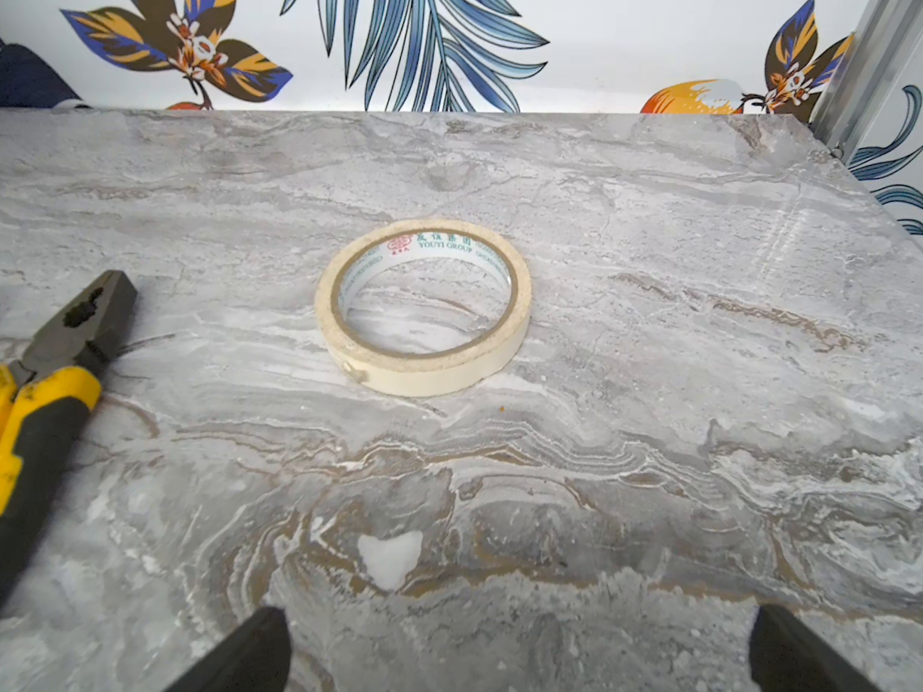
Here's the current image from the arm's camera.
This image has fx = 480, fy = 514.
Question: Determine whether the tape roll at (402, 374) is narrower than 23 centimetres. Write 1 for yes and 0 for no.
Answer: 1

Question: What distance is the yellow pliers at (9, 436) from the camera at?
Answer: The yellow pliers at (9, 436) sits about 16.3 centimetres away.

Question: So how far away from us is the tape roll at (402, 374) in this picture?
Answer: 19.1 centimetres or so.

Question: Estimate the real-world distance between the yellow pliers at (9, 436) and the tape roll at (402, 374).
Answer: I get 13.2 centimetres.

